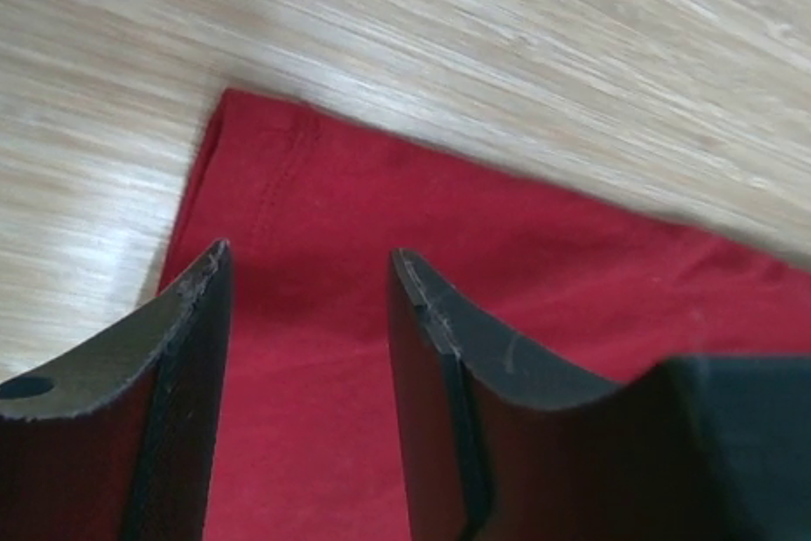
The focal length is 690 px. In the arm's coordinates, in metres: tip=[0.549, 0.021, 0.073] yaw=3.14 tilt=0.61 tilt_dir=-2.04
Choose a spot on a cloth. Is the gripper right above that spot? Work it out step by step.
Cloth: at (555, 276)
Going straight down, the gripper lands at: (261, 182)
Error right in the image ≈ 0.102 m
Error up in the image ≈ -0.046 m
Image right, in the arm's axes = (cos(yaw), sin(yaw)) = (cos(3.14), sin(3.14)) = (-1.000, 0.002)
Image up, in the arm's axes = (-sin(yaw), cos(yaw)) = (-0.002, -1.000)
Move = error right · image right + error up · image up = 0.102 · (-1.000, 0.002) + (-0.046) · (-0.002, -1.000) = (-0.102, 0.046) m
Target = tip + move = (0.549, 0.021) + (-0.102, 0.046) = (0.447, 0.067) m
Distance to move = √((-0.102)² + 0.046²) = 0.112 m
Lined up (within 0.02 m)? 0.112 ≥ 0.02, so no
